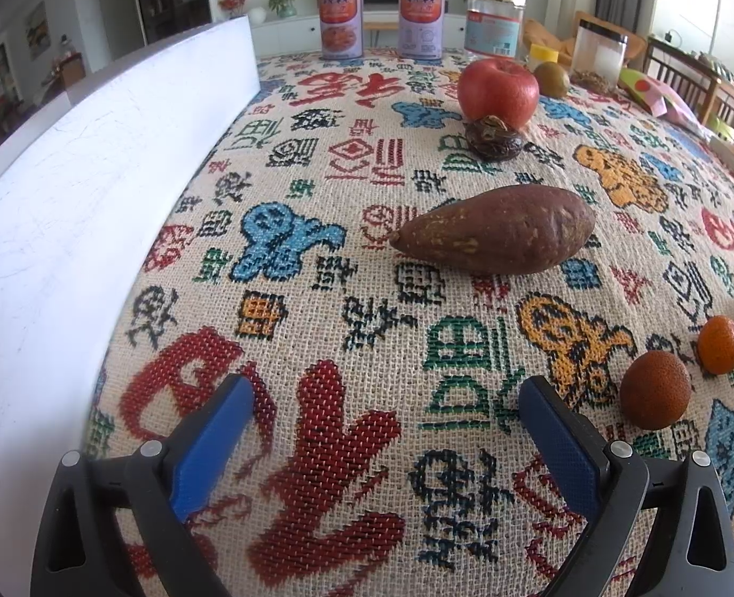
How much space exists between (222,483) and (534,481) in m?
0.107

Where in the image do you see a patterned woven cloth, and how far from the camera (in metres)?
(335,306), 0.138 metres

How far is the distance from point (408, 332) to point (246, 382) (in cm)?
6.4

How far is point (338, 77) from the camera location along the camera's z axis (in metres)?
0.323

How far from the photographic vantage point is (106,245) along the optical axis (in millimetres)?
126

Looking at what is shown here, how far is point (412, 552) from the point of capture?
81 millimetres

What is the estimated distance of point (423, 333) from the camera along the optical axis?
12.8cm

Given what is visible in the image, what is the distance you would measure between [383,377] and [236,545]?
8.3 centimetres

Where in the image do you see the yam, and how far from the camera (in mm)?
[495, 237], 118 mm

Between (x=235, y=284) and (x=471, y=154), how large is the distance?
0.174 m

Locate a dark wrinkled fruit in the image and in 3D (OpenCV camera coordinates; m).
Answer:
(493, 140), at (0.082, -0.103, 0.187)

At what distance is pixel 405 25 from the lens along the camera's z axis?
0.333m

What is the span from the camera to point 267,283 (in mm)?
146

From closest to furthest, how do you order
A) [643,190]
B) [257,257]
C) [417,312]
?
[417,312], [257,257], [643,190]

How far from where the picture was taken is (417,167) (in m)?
0.198

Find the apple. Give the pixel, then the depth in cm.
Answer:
[497,84], 18.9 cm

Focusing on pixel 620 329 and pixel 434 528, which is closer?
pixel 434 528

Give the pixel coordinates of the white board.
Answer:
[68,199]

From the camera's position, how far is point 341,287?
143 mm

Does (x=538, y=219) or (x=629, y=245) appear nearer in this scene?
(x=538, y=219)

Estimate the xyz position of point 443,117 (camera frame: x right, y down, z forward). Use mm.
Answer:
(63, -152, 244)

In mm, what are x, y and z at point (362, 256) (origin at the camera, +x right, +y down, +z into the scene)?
(-2, -19, 152)
